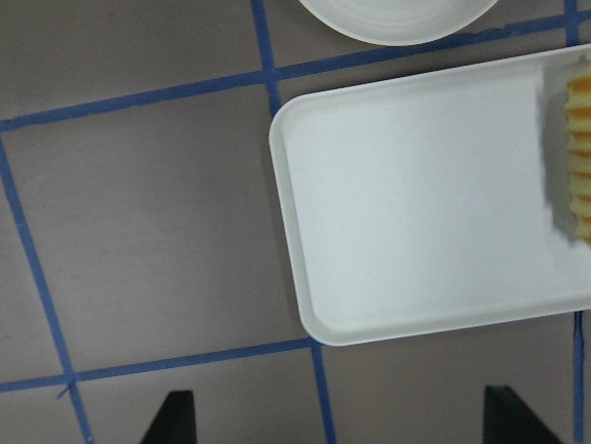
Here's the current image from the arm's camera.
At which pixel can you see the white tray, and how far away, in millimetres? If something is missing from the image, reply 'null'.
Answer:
column 412, row 208, 409 mm
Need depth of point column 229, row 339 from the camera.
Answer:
446 mm
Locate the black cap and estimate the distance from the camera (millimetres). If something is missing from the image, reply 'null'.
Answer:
null
